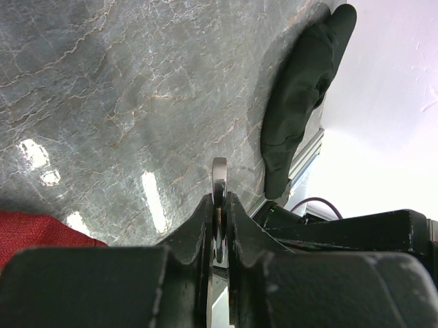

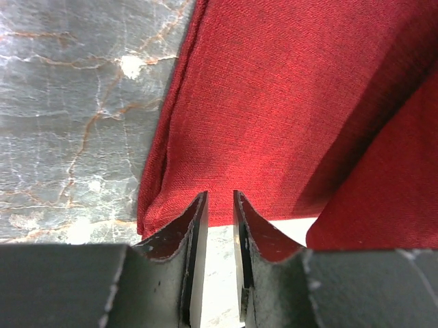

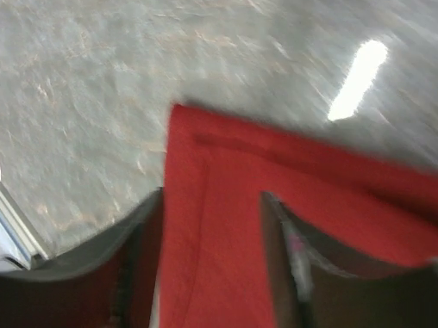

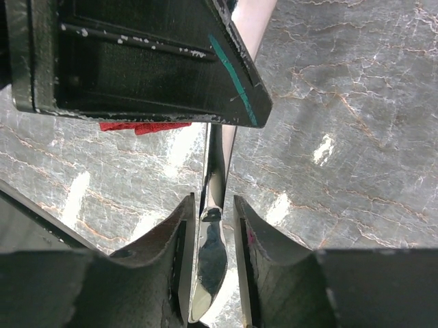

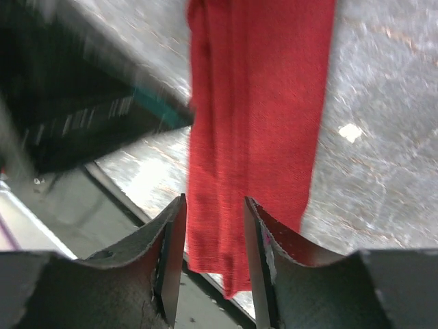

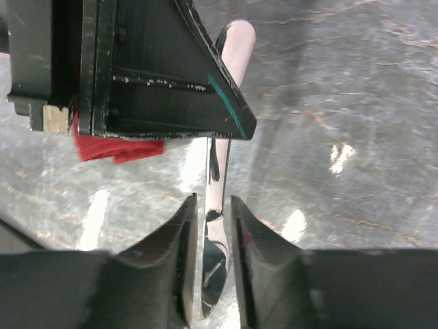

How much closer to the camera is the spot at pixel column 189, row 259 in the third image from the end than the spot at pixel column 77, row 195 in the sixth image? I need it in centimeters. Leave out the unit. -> 16.4
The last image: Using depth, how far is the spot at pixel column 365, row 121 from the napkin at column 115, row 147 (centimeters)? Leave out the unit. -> 18.1
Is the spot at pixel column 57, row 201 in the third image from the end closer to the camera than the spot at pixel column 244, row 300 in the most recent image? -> No.
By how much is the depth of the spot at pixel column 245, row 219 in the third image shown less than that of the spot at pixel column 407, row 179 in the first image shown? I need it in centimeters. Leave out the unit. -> 40.5
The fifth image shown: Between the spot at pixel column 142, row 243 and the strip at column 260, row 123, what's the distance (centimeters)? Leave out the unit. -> 12.0
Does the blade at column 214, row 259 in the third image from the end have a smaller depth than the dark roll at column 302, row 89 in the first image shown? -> Yes.
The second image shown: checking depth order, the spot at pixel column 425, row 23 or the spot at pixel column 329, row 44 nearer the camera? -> spot at pixel column 329, row 44
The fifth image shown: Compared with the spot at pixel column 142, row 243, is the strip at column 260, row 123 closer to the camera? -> No.
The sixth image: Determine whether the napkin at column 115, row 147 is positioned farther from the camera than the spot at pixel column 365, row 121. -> Yes.
